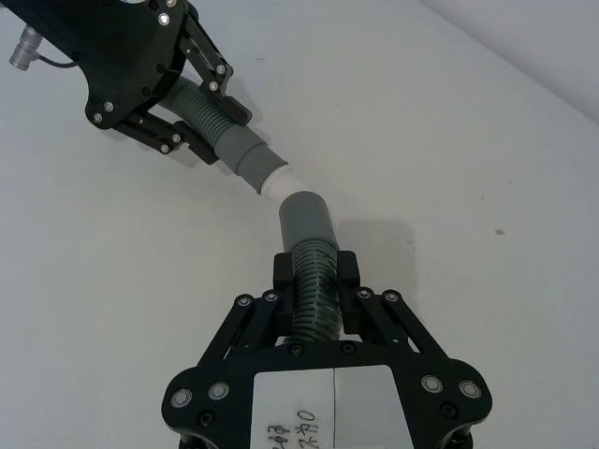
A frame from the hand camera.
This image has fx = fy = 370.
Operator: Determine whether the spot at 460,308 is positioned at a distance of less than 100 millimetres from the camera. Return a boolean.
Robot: false
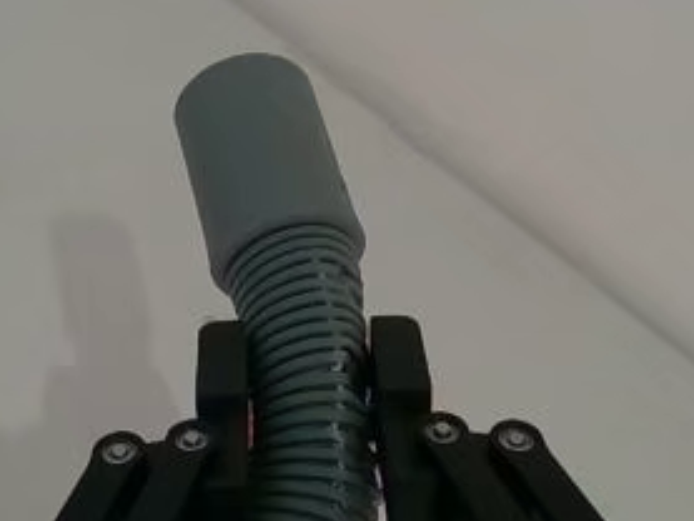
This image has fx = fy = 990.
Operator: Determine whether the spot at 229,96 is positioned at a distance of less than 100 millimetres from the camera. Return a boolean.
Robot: false
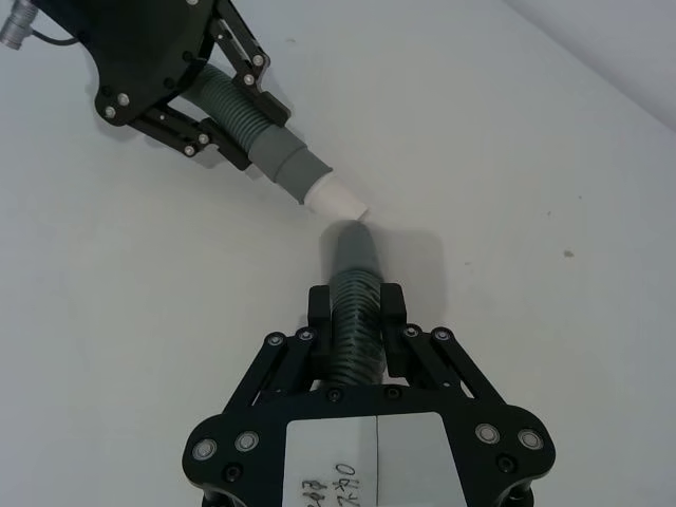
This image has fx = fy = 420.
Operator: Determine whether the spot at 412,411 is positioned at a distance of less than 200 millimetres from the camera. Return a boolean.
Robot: true
